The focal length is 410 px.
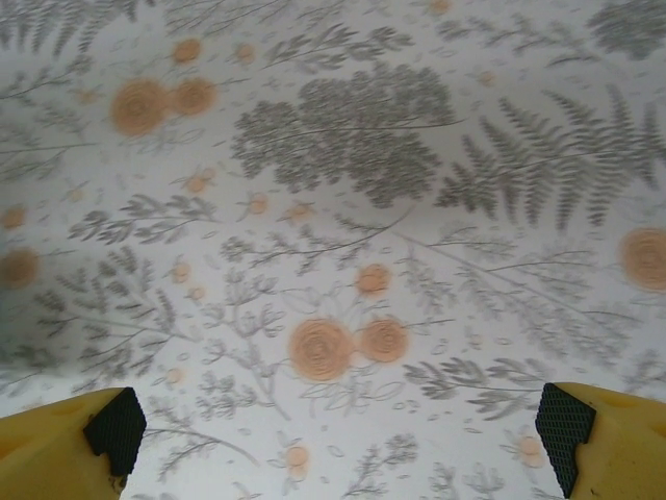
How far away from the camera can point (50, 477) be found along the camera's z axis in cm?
6.5

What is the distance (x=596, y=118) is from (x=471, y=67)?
90 millimetres

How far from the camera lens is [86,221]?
28.6 cm

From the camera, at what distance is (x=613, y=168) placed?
264 mm

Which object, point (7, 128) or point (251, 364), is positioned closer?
point (251, 364)

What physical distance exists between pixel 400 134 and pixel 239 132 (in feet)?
0.371

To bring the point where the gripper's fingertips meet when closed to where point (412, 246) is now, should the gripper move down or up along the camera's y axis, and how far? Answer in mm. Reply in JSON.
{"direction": "up", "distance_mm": 38}

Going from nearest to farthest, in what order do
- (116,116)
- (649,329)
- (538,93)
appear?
(649,329) < (538,93) < (116,116)

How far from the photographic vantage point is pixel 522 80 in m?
0.280

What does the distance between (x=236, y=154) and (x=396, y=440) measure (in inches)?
8.47

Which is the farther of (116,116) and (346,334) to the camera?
(116,116)

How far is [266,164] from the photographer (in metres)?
0.283

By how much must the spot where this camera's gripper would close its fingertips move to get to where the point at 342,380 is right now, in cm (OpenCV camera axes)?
(0.3, 4.6, 16.1)

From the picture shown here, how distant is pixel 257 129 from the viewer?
11.35 inches

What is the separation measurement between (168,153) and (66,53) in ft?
0.407

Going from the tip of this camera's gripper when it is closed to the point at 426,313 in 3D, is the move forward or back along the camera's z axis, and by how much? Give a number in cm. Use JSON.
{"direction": "forward", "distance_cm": 16.4}

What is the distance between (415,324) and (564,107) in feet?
0.587

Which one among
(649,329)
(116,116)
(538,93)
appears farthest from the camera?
(116,116)

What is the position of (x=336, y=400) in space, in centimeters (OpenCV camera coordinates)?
(0.0, 9.4, 25.2)

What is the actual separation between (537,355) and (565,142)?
142 millimetres

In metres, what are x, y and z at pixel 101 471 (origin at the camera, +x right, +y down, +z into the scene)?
(-0.046, 0.043, 0.078)

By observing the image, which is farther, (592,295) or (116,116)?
(116,116)

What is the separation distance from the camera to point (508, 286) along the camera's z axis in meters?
0.256

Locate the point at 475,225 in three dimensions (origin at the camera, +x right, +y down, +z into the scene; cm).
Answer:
(9.1, -1.6, 26.4)

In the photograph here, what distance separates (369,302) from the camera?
261 mm

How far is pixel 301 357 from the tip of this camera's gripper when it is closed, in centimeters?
17.0

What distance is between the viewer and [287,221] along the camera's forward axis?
0.275 meters
